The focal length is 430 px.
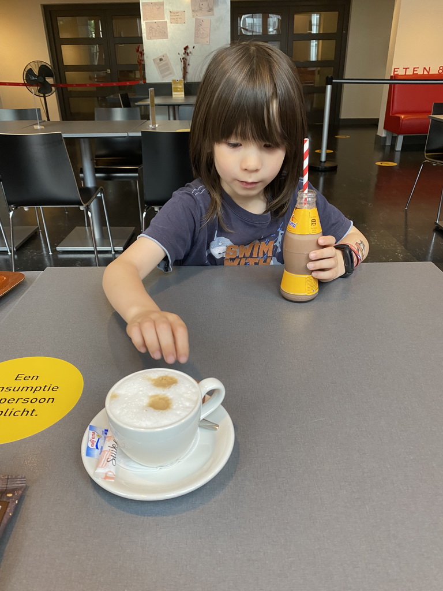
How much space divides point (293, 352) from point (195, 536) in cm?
32

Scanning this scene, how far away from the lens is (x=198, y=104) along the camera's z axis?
0.98 meters

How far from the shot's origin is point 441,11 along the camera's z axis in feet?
18.6

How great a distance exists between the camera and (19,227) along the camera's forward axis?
11.1 feet

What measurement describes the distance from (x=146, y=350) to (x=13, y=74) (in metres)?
9.01

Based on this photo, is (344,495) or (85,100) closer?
(344,495)

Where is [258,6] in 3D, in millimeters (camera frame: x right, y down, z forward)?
(639, -5046, 7418)

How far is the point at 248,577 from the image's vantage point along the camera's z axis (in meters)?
0.36

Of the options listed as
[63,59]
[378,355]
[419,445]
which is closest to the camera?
[419,445]

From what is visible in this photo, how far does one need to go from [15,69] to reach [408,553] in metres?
9.33

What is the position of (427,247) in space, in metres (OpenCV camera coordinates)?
(1.42, -0.33, 2.94)

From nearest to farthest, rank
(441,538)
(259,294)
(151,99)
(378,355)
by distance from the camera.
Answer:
1. (441,538)
2. (378,355)
3. (259,294)
4. (151,99)

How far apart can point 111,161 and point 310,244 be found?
2.87m

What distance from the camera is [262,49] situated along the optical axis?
0.91 metres

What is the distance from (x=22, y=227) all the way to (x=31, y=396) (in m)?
3.19

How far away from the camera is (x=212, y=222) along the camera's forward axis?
1089 mm

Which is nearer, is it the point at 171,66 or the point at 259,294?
the point at 259,294

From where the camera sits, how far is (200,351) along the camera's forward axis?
661mm

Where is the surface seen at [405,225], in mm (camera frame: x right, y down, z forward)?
(1434, -541, 3309)

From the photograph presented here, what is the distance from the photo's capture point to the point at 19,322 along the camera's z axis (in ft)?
2.43

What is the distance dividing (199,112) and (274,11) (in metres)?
8.01

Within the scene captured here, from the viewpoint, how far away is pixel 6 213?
349 cm

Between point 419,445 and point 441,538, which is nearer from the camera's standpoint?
point 441,538
